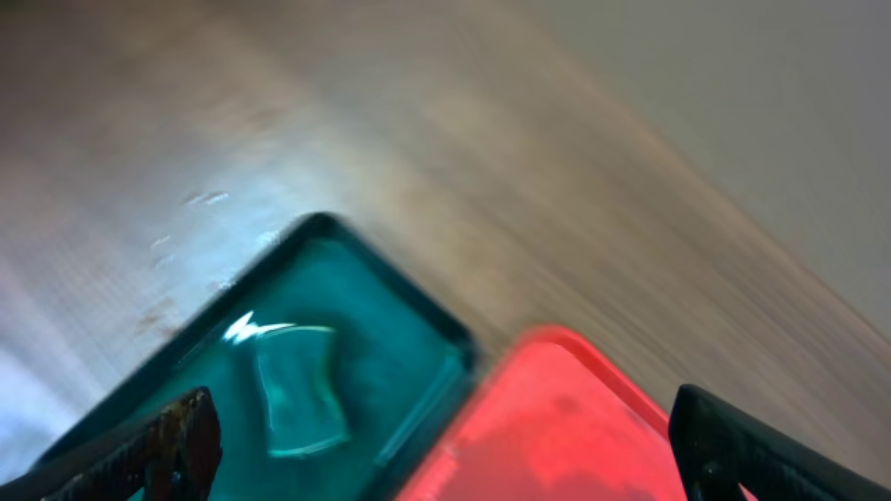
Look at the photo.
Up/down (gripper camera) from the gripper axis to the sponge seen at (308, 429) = Down.
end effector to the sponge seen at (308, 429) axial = 18cm.
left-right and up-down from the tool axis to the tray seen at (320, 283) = Left by 11cm, down by 12cm.
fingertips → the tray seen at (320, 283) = 31cm.
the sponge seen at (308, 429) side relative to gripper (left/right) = Left.
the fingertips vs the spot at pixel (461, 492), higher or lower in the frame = Higher.
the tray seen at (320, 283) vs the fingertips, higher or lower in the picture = Higher.
